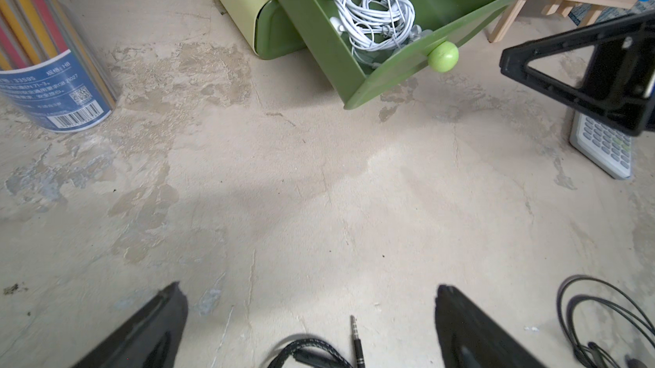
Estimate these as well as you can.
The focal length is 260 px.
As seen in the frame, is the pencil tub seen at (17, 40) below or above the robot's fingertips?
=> Above.
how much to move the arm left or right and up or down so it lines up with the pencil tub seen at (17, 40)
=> Left 17cm, up 7cm.
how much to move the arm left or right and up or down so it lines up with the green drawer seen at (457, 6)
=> Right 15cm, up 9cm.
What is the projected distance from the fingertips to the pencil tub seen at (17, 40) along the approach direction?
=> 10cm.
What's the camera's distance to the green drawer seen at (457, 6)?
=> 28cm.
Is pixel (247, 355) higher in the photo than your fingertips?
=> No.
